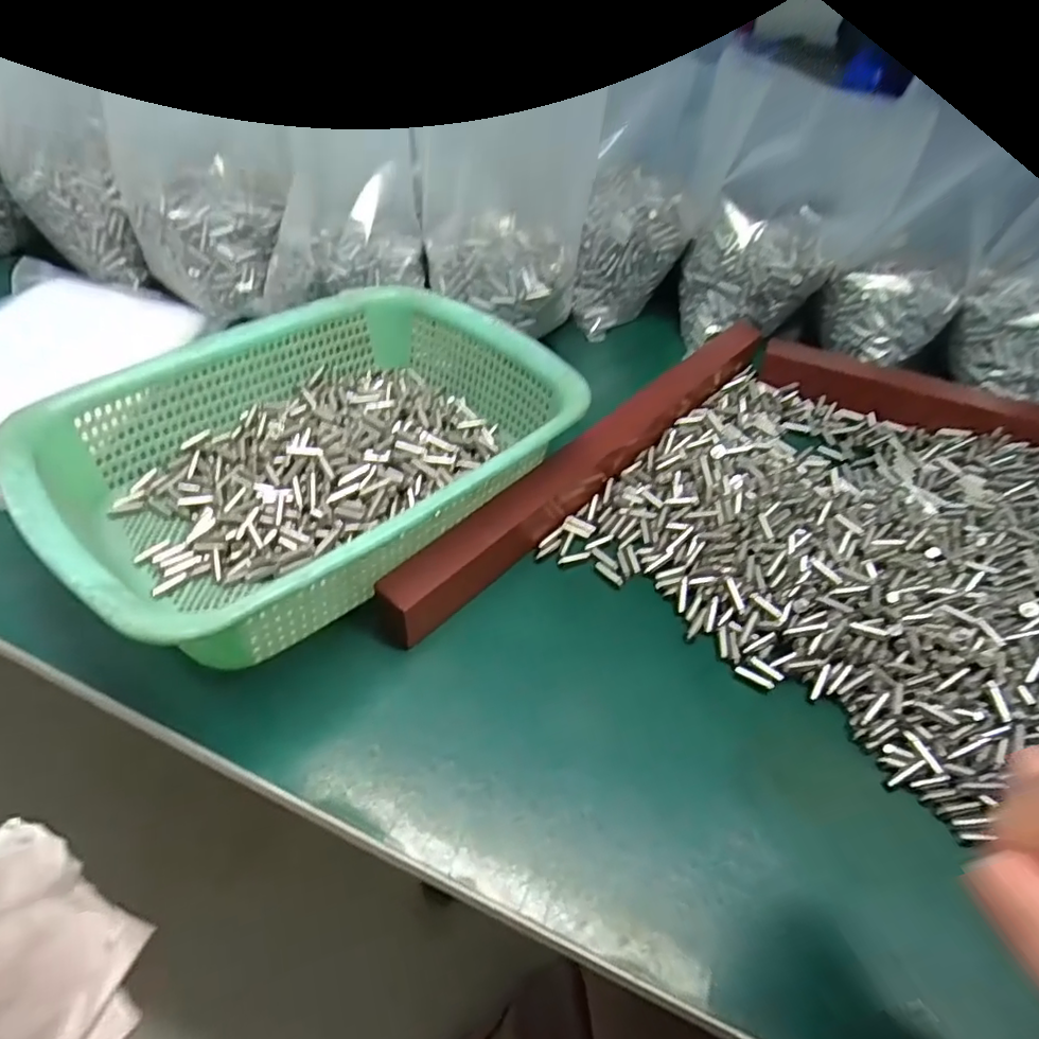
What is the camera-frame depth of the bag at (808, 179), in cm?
54.3
